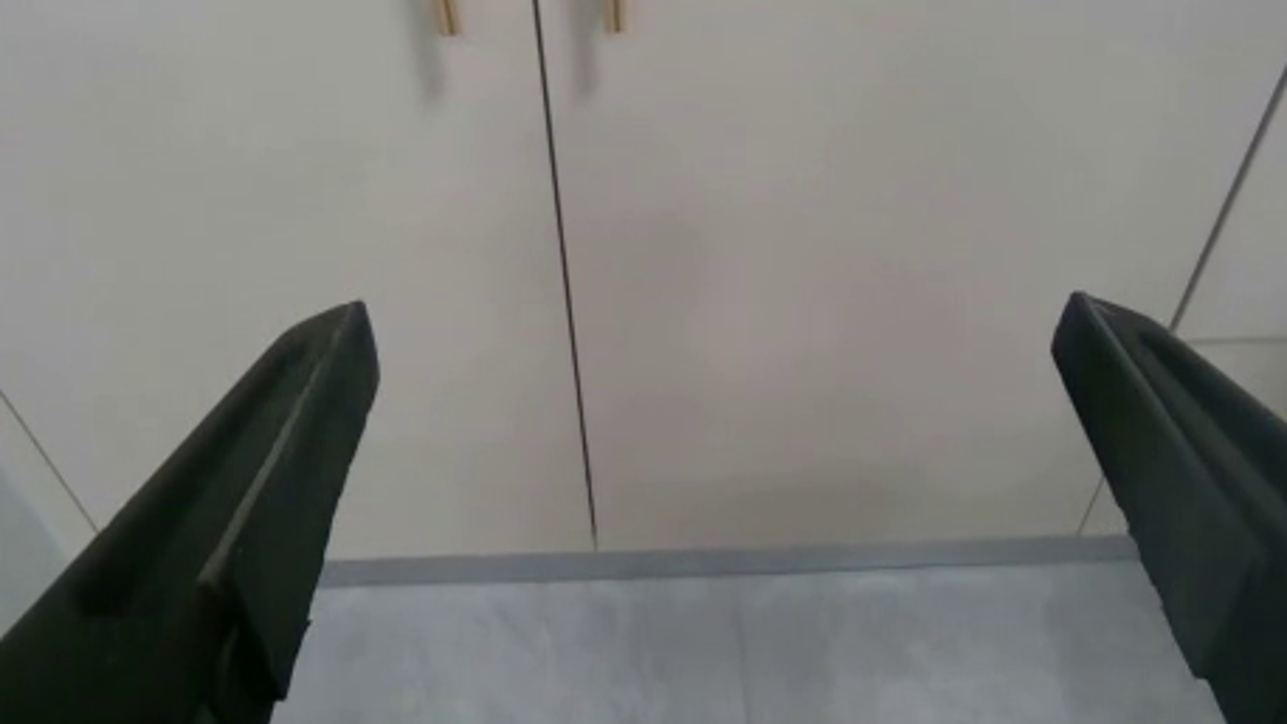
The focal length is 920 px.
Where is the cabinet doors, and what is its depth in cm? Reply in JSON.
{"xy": [885, 190], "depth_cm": 50.5}
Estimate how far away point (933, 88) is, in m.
0.466
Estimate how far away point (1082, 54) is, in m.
0.456
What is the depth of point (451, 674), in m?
0.765
